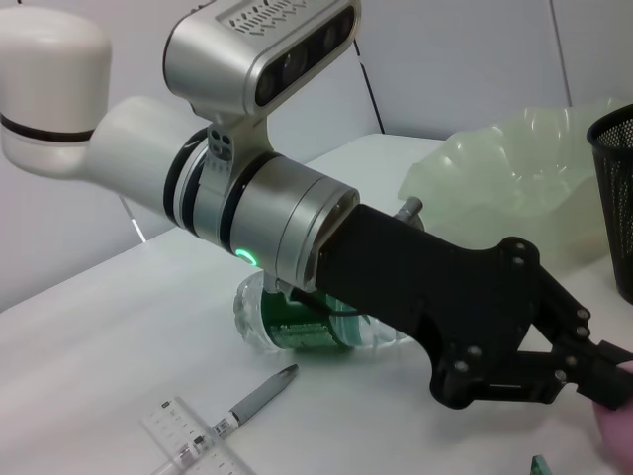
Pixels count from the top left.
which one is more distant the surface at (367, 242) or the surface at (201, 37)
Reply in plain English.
Of the surface at (367, 242) and the surface at (201, 37), the camera is farther from the surface at (367, 242).
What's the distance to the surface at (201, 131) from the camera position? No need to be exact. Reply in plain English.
By my estimate, the surface at (201, 131) is 11 in from the camera.
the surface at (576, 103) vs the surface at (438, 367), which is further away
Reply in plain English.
Of the pair the surface at (576, 103) and the surface at (438, 367), the one farther out is the surface at (576, 103).
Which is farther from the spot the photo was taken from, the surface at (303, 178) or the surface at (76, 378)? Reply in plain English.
Of the pair the surface at (303, 178) and the surface at (76, 378), the one farther out is the surface at (76, 378).
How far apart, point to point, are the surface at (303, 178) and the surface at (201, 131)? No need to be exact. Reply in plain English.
Measured in 3D, the distance from the surface at (303, 178) to the surface at (201, 131) is 2 in.
